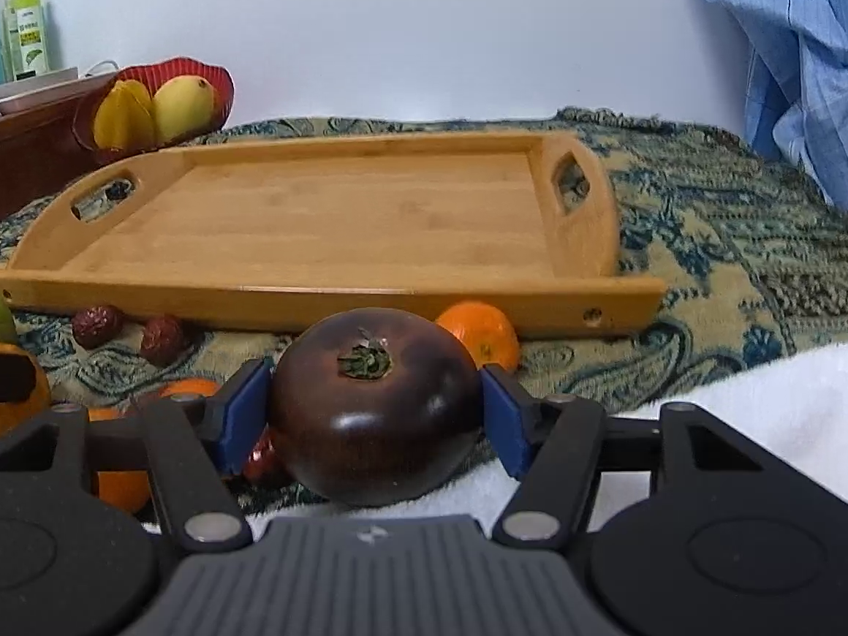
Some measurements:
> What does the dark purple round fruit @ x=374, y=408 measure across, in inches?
Approximately 2.1 in.
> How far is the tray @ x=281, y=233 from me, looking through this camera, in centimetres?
Approximately 33.2 cm.
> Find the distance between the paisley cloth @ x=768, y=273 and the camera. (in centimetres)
Approximately 25.0 cm.
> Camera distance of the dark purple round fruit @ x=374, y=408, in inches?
Approximately 4.8 in.
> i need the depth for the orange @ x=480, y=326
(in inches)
Approximately 7.8 in.
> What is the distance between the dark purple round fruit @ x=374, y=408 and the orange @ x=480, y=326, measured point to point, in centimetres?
Approximately 8.6 cm.
